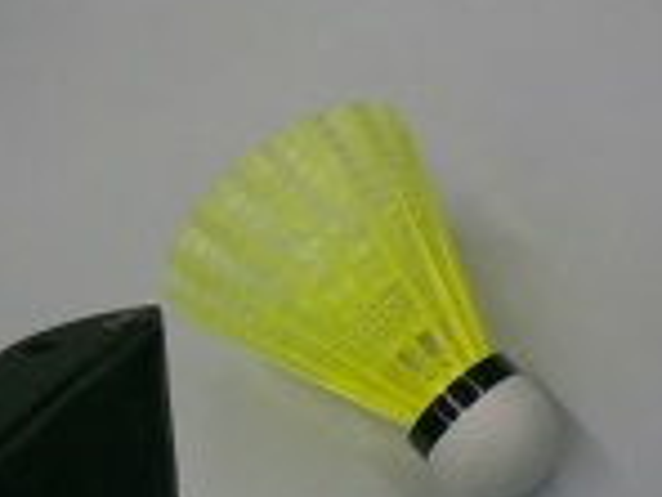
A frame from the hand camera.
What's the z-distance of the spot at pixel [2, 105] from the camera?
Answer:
13.0 inches
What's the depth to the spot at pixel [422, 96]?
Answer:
11.2 inches
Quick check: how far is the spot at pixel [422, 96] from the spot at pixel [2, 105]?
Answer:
5.3 inches
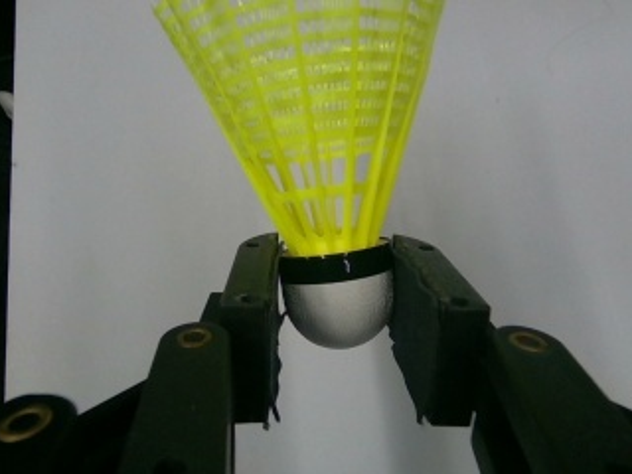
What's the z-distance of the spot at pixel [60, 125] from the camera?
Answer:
8.9 inches
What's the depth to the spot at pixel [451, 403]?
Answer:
3.0 inches
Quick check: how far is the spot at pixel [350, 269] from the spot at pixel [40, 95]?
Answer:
9.2 inches
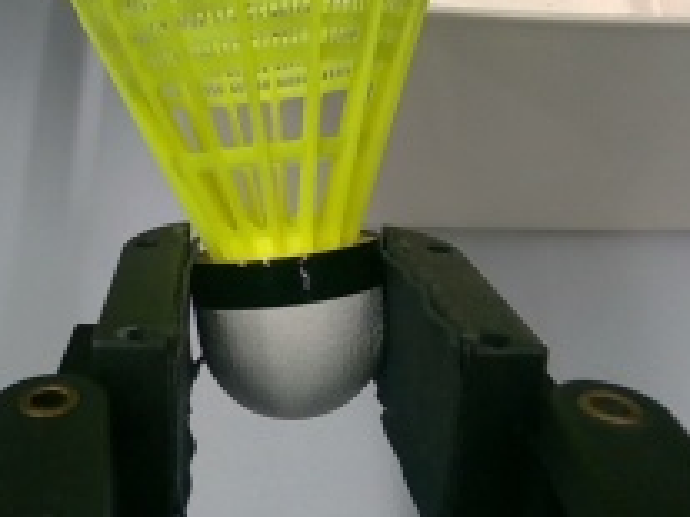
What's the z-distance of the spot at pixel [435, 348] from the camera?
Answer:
3.2 inches
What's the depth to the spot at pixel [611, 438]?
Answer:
2.7 inches
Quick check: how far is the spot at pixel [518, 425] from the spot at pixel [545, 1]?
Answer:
13.0 inches
